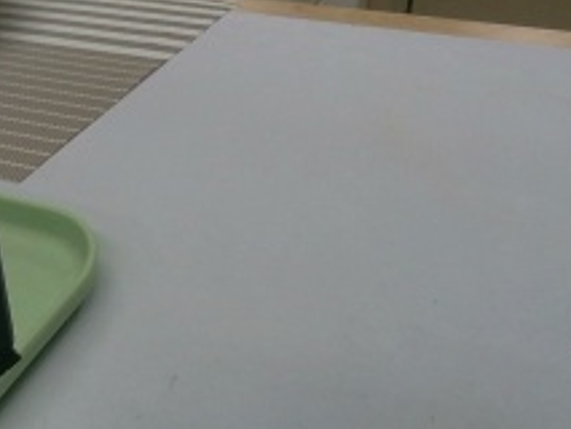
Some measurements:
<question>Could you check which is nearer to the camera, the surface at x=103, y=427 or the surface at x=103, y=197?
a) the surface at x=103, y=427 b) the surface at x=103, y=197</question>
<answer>a</answer>
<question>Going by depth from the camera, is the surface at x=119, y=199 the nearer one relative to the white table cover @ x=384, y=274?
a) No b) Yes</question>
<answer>a</answer>
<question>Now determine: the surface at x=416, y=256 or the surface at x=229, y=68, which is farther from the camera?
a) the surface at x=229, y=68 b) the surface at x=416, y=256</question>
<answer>a</answer>
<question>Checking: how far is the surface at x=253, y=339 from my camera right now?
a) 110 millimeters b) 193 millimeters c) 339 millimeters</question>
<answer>b</answer>
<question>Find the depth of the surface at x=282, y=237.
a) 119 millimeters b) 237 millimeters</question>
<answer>b</answer>
